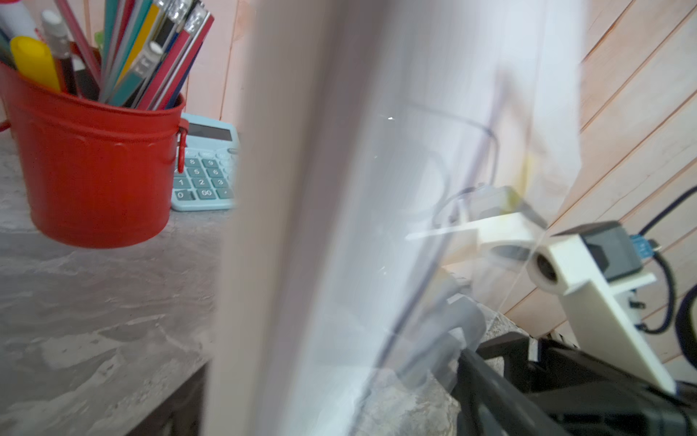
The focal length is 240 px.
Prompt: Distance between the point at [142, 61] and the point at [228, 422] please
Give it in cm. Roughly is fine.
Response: roughly 21 centimeters

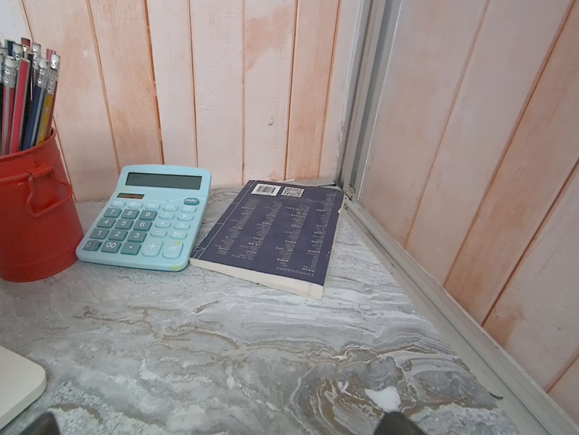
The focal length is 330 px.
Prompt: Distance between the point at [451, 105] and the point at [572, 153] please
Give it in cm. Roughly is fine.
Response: roughly 13 centimeters

